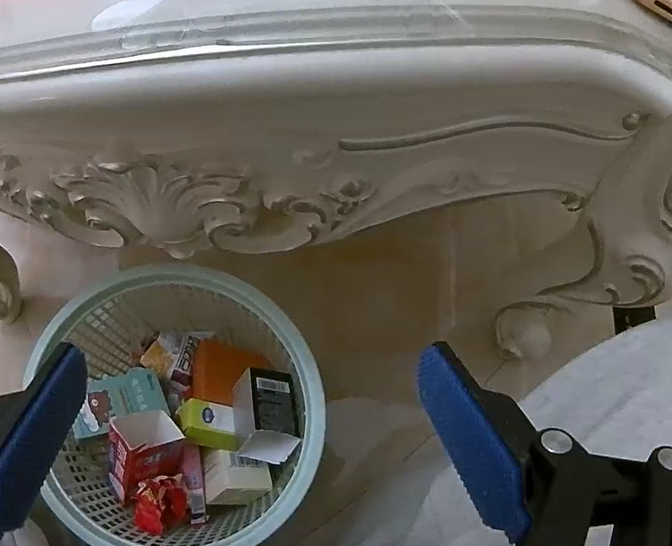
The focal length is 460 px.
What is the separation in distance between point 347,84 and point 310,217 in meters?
0.141

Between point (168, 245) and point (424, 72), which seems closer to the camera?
point (424, 72)

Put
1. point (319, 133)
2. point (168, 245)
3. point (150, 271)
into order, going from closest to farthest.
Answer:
1. point (319, 133)
2. point (168, 245)
3. point (150, 271)

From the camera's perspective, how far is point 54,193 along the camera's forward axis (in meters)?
0.253

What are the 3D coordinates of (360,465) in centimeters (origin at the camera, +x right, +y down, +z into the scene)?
(3.5, 22.4, 50.2)

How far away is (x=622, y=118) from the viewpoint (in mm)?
185

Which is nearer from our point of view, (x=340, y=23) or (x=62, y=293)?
(x=340, y=23)

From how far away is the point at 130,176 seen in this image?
0.223 meters

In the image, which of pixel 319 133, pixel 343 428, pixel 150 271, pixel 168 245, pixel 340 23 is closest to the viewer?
pixel 340 23

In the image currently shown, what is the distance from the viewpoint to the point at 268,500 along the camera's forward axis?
331mm

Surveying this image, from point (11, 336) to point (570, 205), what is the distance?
70.8 cm

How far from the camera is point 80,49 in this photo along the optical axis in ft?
0.421

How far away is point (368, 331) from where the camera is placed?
1.871ft

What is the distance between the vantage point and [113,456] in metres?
0.326

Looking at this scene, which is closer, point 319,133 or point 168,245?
point 319,133

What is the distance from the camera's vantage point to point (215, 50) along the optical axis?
0.131 m

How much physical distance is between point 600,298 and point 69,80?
16.04 inches

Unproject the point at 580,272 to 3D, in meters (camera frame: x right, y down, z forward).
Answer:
(0.207, 0.005, 0.346)

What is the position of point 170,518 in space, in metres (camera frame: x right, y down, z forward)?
(-0.128, 0.212, 0.328)

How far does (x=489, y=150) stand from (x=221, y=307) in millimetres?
256

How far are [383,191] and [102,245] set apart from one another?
0.208 metres

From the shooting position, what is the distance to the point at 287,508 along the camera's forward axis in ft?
0.958

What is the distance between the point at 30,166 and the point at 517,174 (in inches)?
11.57
